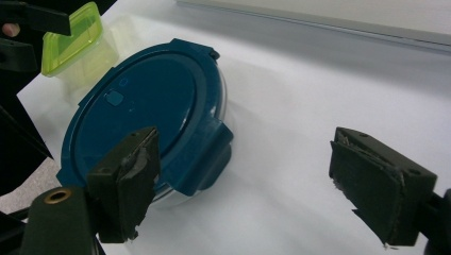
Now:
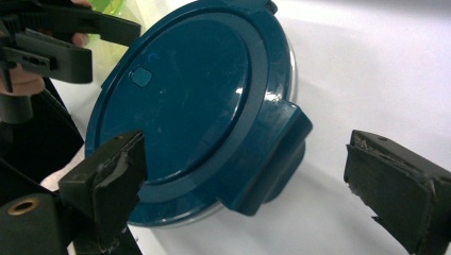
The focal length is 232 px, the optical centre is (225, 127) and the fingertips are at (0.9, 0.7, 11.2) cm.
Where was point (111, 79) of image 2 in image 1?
[88, 98]
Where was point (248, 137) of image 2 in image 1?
[190, 142]
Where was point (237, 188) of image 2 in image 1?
[180, 173]
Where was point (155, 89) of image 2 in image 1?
[126, 108]
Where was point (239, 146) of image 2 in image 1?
[184, 148]
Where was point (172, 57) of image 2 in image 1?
[140, 85]
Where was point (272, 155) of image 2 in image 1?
[206, 152]
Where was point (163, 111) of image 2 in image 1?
[131, 124]
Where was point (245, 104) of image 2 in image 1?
[190, 120]
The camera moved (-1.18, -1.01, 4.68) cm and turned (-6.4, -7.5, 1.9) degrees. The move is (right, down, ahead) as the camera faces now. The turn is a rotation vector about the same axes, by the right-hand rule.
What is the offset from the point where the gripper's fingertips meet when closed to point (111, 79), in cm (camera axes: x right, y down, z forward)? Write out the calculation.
In image 1: (88, 98)
Lens distortion: small
With the camera's turn undone = (88, 98) rotated by (6.4, 7.5, -1.9) degrees = (123, 78)
Shift in x = 123 - 111 = 12 px
Pixels from centre = 123 - 225 = -102 px
Depth = (focal length * move right - pixels from centre * move ahead) / shift = (232 * (-1.18) - (-102) * 4.68) / 12 = (-273.76 - (-477.36)) / 12 = 203.6 / 12 = 17.0 cm
Right of the camera = (x - centre x) * depth / focal length = (111 - 225) * 17.0 / 232 = -8.4 cm
Down from the camera = (y - centre y) * depth / focal length = (79 - 127) * 17.0 / 232 = -3.5 cm
Offset = (right, down, depth) - fingertips = (-8.4, -3.5, 17.0) - (0.9, 0.7, 11.2) = (-9.3, -4.2, 5.8) cm
Between the fingers? no
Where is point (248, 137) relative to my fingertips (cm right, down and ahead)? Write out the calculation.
In image 1: (190, 142)
Lens distortion: small
With the camera's turn undone = (190, 142) rotated by (6.4, 7.5, -1.9) degrees = (221, 117)
Shift in x = 221 - 248 = -27 px
Pixels from centre = 221 - 225 = -4 px
Depth = (focal length * move right - pixels from centre * move ahead) / shift = (232 * (-1.18) - (-4) * 4.68) / (-27) = (-273.76 - (-18.72)) / (-27) = -255.04 / (-27) = 9.4 cm
Right of the camera = (x - centre x) * depth / focal length = (248 - 225) * 9.4 / 232 = 0.9 cm
Down from the camera = (y - centre y) * depth / focal length = (137 - 127) * 9.4 / 232 = 0.4 cm
Offset = (right, down, depth) - fingertips = (0.9, 0.4, 9.4) - (0.9, 0.7, 11.2) = (0.0, -0.3, -1.8) cm
Between the fingers? yes
